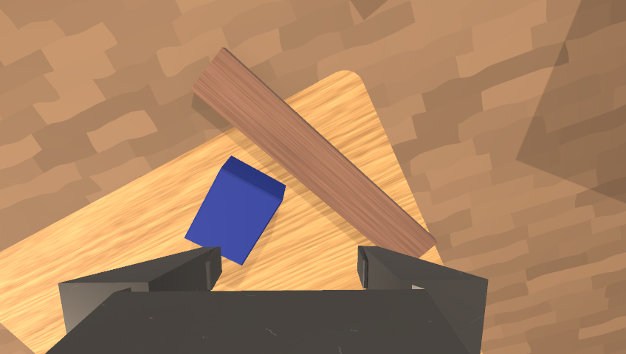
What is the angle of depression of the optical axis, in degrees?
69°
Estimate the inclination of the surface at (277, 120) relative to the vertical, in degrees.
90°
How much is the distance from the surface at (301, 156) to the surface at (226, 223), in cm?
6.6 centimeters
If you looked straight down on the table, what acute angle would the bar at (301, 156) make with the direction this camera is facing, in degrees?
48°
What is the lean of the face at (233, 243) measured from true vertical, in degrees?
90°
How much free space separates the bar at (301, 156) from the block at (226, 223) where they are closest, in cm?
1.1 centimeters
